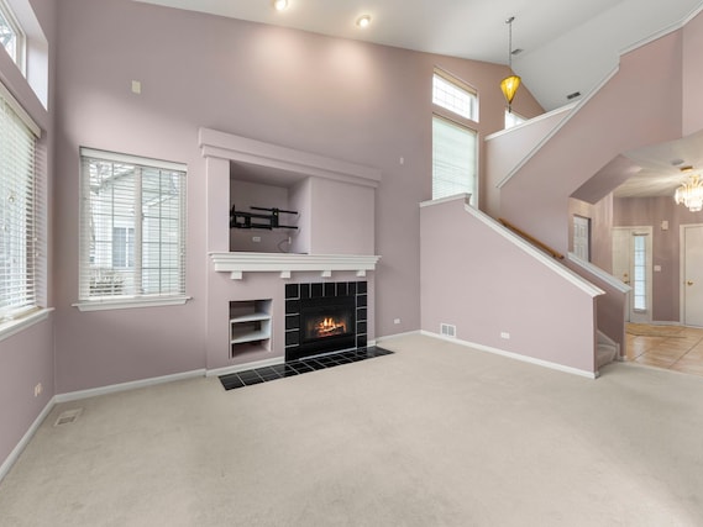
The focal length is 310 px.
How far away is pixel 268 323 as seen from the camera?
404 centimetres

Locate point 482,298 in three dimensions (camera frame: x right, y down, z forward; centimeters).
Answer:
(200, 53, 473)

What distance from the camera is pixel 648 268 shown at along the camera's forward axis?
7540mm

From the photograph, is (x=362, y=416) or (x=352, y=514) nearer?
(x=352, y=514)

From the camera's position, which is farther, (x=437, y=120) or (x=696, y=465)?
(x=437, y=120)

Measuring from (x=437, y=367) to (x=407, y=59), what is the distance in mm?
5387

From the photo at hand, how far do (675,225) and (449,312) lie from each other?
6.37 meters

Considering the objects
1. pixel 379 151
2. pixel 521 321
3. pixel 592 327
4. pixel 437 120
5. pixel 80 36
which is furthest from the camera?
pixel 437 120

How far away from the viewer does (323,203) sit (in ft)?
14.4

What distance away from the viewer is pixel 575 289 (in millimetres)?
3780

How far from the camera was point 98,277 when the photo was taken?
3.01 meters

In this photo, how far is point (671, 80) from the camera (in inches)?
152

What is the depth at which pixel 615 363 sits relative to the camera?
13.8 feet

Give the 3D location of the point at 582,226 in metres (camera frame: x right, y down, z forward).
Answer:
(4.23, -0.68, 5.73)

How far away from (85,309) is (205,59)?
3.10m

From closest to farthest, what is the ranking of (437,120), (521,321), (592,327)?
(592,327), (521,321), (437,120)

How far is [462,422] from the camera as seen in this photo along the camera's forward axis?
8.39ft

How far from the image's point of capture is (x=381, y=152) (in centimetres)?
531

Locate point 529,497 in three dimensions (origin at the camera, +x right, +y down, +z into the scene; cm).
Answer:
(100, 132, 174)

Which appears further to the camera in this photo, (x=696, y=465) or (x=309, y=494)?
(x=696, y=465)

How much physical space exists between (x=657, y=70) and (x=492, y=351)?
4.17 m

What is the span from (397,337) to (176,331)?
3415mm

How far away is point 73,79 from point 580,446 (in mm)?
5391
